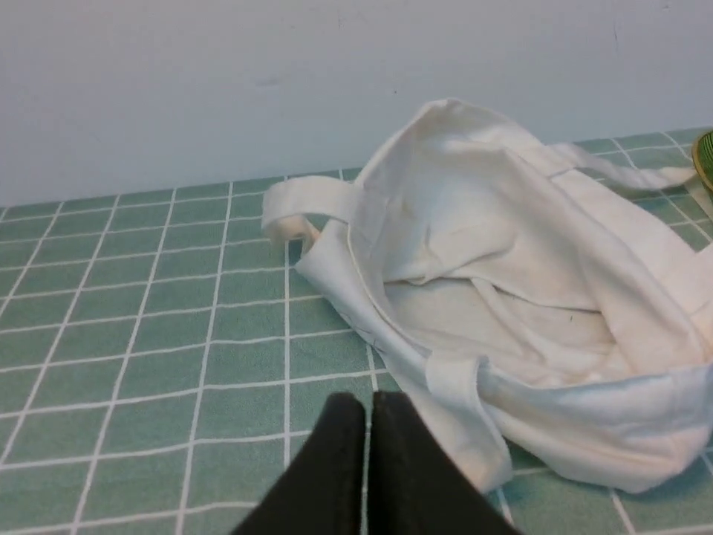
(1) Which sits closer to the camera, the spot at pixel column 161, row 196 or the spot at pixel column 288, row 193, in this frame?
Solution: the spot at pixel column 288, row 193
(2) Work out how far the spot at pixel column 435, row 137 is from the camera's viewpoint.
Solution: approx. 41.1 centimeters
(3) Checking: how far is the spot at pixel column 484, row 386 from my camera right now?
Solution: approx. 28.1 centimeters
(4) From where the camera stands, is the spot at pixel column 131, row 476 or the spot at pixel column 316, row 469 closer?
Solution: the spot at pixel column 316, row 469
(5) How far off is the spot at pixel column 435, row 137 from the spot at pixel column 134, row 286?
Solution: approx. 21.6 centimeters
